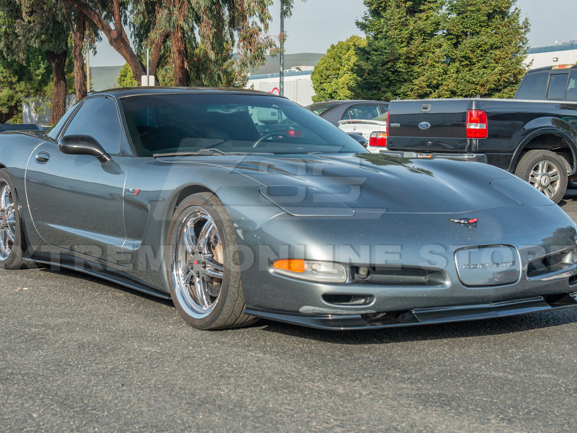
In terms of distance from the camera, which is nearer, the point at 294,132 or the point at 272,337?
the point at 272,337

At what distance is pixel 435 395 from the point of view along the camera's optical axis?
2607mm

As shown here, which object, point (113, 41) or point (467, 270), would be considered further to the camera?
point (113, 41)

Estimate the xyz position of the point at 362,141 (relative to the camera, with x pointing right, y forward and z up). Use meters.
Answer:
(0.55, 5.06, 0.55)

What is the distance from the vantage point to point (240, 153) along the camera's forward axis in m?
4.00

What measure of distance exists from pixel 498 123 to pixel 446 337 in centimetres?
581

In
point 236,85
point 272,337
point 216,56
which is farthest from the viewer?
point 236,85

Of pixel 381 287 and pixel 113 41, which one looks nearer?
pixel 381 287

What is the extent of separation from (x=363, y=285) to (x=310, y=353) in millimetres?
403

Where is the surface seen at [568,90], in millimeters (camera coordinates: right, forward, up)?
(4015, 9884, 1811)

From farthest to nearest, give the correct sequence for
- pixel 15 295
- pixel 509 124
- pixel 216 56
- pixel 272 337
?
pixel 216 56 > pixel 509 124 > pixel 15 295 > pixel 272 337

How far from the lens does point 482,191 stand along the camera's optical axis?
363 centimetres

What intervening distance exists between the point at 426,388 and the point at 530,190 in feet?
5.31

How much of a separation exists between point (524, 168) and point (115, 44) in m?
15.2

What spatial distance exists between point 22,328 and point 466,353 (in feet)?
7.24

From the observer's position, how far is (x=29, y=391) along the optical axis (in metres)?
2.64

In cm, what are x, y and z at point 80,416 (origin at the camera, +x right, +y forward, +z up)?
(-73, 240, -70)

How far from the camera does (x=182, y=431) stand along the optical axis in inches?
89.7

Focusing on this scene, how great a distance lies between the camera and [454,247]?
3063 mm

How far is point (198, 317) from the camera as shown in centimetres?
341

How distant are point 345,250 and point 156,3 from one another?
64.2 feet

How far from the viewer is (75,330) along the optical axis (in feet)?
11.4

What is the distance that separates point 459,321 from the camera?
3132mm
